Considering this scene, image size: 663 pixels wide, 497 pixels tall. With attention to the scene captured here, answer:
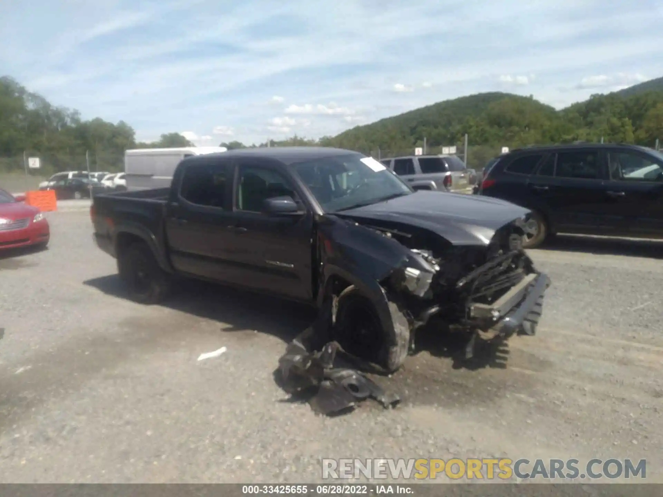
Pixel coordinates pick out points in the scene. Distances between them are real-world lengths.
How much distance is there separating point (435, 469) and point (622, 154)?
25.2 ft

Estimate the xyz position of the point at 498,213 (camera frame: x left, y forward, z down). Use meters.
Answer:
(-1.42, 4.89, -0.30)

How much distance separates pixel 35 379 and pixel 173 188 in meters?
2.55

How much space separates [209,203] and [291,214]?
1.34 m

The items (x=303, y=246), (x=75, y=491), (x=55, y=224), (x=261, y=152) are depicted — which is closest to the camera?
(x=75, y=491)

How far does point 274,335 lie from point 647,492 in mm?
3560

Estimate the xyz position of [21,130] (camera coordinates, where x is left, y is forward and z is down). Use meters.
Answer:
(34.43, 63.75, -13.12)

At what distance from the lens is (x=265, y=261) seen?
18.1 ft

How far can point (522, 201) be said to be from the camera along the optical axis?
33.0 feet

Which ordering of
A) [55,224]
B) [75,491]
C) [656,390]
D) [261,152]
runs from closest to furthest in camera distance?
[75,491] < [656,390] < [261,152] < [55,224]

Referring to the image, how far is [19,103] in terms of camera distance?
64.6 meters

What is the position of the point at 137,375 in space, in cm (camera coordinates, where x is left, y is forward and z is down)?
(169, 500, 111)

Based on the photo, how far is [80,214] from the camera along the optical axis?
19469 mm

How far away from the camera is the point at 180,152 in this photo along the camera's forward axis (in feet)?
58.3

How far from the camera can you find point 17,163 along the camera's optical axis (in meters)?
33.9

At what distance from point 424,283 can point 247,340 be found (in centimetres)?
218

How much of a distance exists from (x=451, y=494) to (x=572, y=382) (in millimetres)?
1779

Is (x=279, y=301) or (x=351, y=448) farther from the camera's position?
(x=279, y=301)

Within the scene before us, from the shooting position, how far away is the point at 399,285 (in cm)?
436

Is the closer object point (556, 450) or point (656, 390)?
point (556, 450)

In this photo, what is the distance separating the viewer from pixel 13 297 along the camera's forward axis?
779cm

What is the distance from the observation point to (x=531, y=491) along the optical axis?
319 cm

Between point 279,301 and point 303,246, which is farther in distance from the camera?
point 279,301
